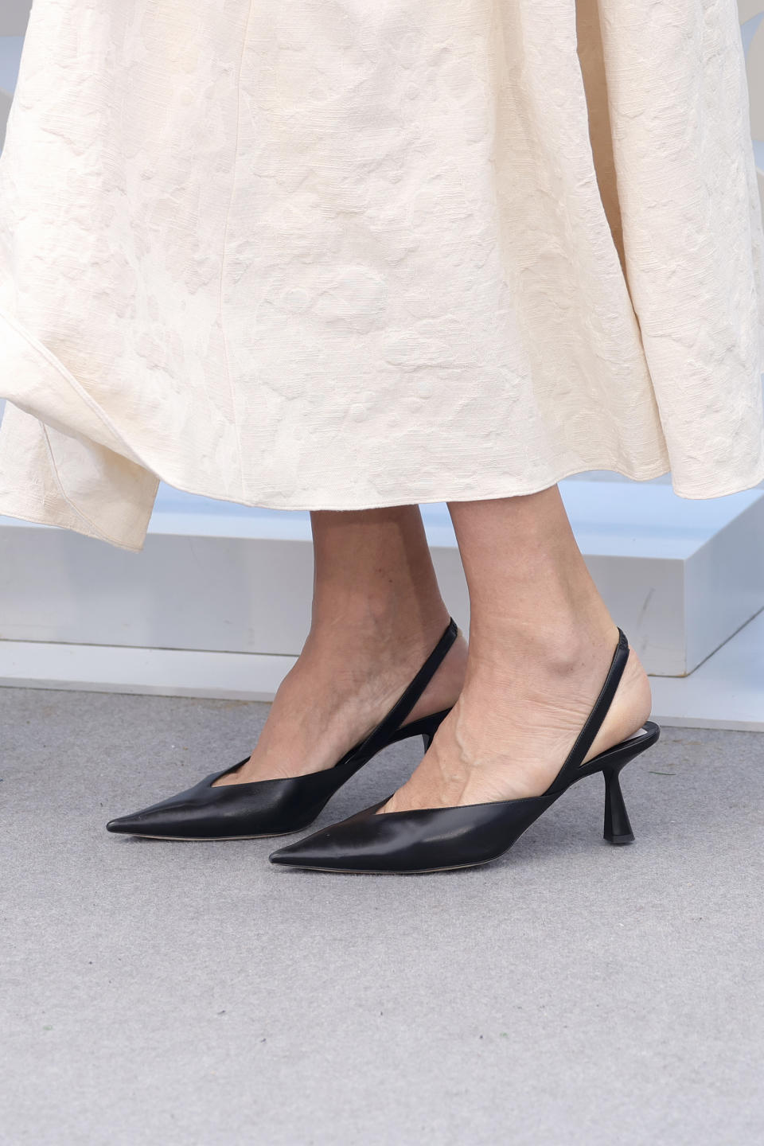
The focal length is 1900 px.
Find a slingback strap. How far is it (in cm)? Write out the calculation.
Position in the image: (594, 718)
Endpoints: (550, 794), (628, 642)
Size in pixels = √((628 - 550)² + (794 - 642)²) = 171 px
True size ≈ 11.3 cm
Depth = focal length · true size / size in pixels = 1900 · 11.3 / 171 = 125.6 cm
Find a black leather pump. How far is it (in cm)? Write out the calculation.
Position in the image: (477, 818)
Endpoints: (278, 863), (659, 732)
Size in pixels = √((659 - 278)² + (863 - 732)²) = 403 px
True size ≈ 26.5 cm
Depth = focal length · true size / size in pixels = 1900 · 26.5 / 403 = 124.9 cm
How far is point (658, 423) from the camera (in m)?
1.227
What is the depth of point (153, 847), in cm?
132.6
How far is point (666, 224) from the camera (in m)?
1.181
